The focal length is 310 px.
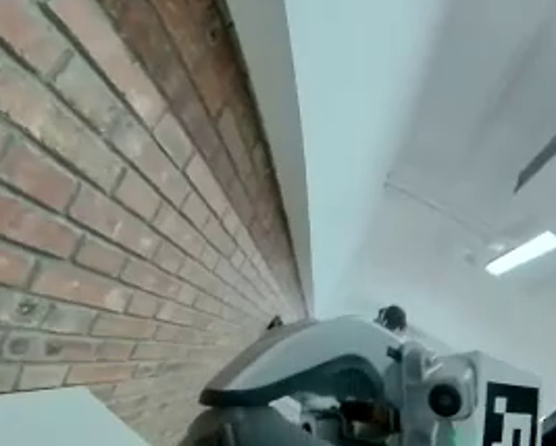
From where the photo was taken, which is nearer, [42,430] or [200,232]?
[42,430]

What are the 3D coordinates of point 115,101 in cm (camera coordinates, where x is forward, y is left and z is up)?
(40.9, 21.4, 17.6)

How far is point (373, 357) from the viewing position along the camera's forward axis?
0.479ft

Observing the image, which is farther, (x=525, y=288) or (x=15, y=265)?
(x=525, y=288)

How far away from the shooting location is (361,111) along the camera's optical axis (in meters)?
1.00

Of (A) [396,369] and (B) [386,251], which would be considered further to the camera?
(B) [386,251]

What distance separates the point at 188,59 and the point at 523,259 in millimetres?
3587

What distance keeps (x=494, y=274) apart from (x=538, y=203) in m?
1.99

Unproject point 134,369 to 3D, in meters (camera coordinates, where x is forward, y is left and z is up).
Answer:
(0.697, 0.376, -0.364)

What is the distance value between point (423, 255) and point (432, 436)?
4.75m

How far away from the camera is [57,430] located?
1.141 ft

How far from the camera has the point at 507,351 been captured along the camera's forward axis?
11.931 ft

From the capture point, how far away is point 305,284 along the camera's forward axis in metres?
2.22

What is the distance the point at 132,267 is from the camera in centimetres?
56.6

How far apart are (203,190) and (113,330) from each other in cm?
35.6

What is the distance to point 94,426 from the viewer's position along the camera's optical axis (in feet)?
1.38

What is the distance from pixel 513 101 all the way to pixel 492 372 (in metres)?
2.57

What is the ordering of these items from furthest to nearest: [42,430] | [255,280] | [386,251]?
[386,251] > [255,280] > [42,430]

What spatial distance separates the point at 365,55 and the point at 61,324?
886 mm

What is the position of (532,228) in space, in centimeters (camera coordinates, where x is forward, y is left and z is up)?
(252.0, -229.0, 9.2)

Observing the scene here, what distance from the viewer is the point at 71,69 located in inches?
13.07

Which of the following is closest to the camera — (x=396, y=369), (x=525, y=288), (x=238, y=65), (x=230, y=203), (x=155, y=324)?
(x=396, y=369)

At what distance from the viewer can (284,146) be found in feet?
2.47
